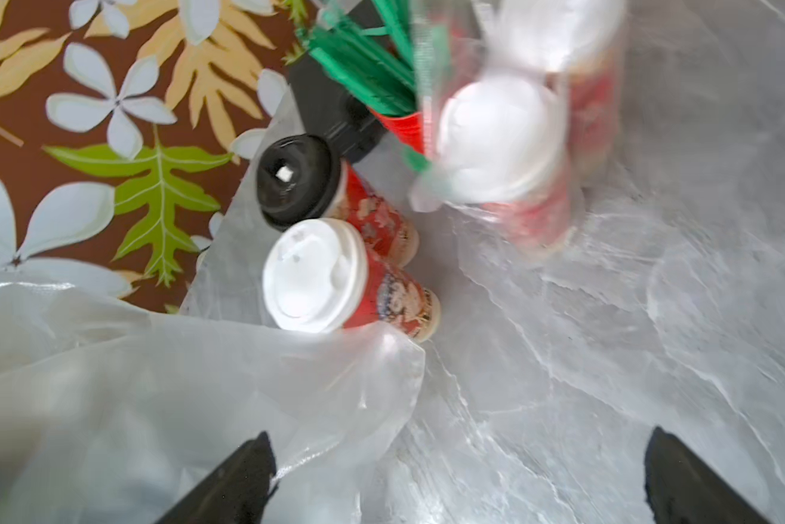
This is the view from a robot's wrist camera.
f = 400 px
how far away is the black lid at x=302, y=160 from the camera in this shot
Report lengths in cm. Roughly is fine.
35 centimetres
